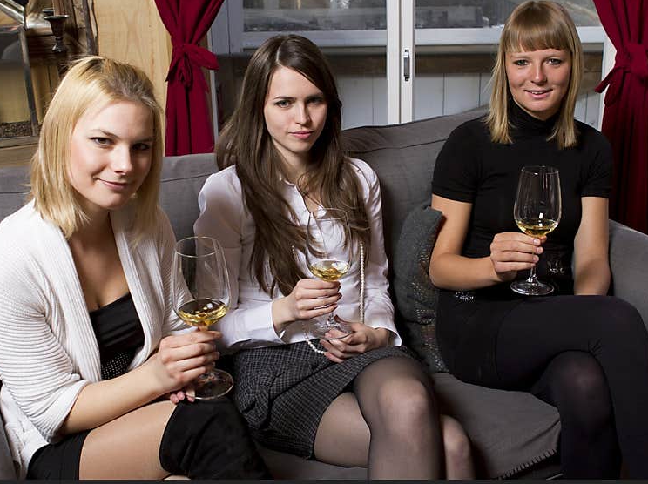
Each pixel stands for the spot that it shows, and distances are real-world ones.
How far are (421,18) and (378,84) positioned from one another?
31 cm

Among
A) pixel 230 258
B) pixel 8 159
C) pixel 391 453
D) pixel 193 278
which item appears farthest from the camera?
pixel 8 159

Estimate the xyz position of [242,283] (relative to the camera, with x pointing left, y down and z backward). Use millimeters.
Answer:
(196, 99, -1943)

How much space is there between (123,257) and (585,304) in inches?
39.0

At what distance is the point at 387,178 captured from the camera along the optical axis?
2278mm

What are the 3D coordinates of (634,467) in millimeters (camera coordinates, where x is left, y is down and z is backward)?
(-625, 455, -1632)

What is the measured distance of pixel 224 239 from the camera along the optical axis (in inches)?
74.0

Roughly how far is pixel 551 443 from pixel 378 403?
425 mm

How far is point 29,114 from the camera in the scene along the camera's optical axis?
9.97ft

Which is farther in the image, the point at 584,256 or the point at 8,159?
the point at 8,159

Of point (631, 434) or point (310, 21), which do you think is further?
point (310, 21)

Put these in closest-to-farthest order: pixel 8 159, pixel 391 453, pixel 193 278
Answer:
pixel 193 278 < pixel 391 453 < pixel 8 159

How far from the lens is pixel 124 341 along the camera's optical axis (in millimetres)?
1584

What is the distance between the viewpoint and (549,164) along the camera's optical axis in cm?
210

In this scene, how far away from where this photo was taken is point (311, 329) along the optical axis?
188 centimetres

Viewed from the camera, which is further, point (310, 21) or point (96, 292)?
point (310, 21)

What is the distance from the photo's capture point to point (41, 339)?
4.68 ft

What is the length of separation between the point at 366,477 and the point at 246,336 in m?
0.43

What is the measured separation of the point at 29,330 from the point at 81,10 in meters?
1.90

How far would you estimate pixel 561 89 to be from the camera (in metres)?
2.06

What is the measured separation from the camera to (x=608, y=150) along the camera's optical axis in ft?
7.01

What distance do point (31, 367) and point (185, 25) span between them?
1796 mm
